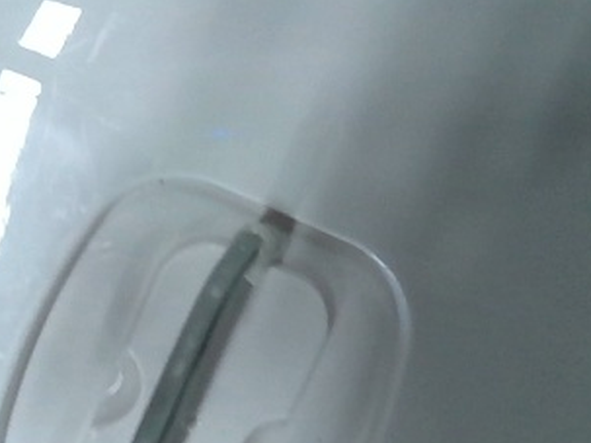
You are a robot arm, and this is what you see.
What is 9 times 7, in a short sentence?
Nine times seven is 63.
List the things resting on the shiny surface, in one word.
Tray
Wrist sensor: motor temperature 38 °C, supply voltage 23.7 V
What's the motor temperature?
It's 38 °C
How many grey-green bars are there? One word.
One
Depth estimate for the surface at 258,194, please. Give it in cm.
about 25.6 cm
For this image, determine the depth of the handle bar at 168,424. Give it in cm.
about 25.8 cm
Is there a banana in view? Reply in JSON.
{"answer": "no"}
